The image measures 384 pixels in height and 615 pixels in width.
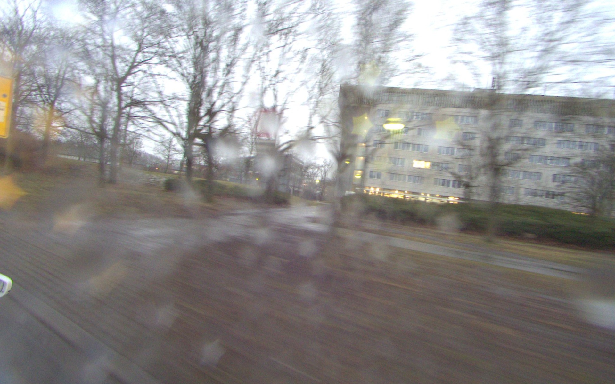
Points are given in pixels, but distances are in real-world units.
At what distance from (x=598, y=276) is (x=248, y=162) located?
9.86 meters

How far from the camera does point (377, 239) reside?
419 inches

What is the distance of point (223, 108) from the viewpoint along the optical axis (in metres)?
6.08

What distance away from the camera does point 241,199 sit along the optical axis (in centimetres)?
628

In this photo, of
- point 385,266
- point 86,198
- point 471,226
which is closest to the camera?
point 385,266

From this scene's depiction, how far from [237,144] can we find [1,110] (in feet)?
56.7

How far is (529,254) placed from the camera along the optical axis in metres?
12.0

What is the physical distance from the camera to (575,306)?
5369mm

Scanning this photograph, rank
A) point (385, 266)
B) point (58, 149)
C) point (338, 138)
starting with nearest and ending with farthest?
point (338, 138), point (385, 266), point (58, 149)

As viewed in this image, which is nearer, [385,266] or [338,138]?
[338,138]

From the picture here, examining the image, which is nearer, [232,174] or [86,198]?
[232,174]

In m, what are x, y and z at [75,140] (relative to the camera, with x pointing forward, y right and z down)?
(17.90, -13.22, -3.25)

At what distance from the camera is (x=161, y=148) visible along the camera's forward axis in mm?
25540

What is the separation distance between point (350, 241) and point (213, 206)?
852cm

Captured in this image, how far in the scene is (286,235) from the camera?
30.6ft

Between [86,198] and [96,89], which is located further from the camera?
[96,89]

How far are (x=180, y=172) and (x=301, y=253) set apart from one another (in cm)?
3003

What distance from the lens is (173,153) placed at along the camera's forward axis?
29.9m

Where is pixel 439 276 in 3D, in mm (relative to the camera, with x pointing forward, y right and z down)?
(6365, 2630, 1479)

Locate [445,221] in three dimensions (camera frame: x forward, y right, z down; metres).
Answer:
(20.88, 9.02, 1.33)

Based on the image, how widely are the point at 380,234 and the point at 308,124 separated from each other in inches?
286

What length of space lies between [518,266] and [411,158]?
70374 millimetres

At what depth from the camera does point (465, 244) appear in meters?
13.1
